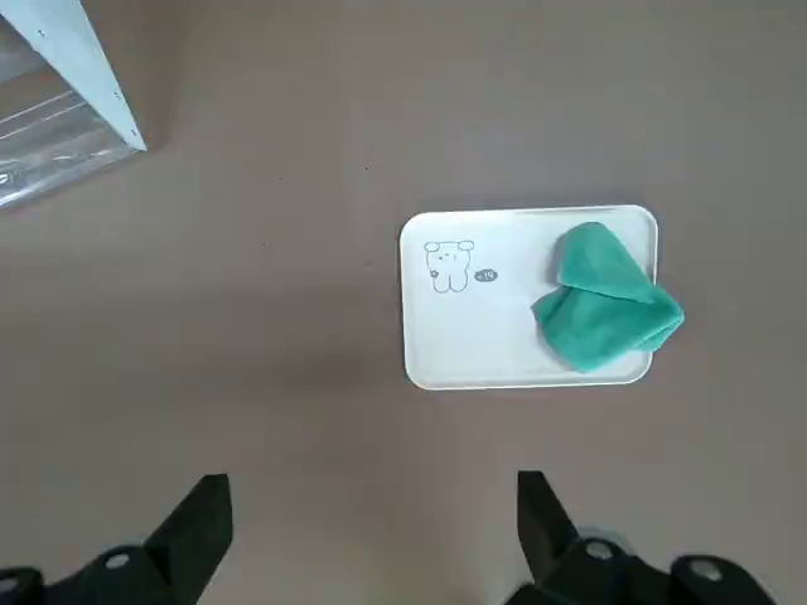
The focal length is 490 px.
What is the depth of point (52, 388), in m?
0.633
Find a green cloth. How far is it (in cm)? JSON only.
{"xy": [609, 311], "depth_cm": 55.9}
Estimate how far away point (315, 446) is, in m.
0.637
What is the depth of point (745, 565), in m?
0.650
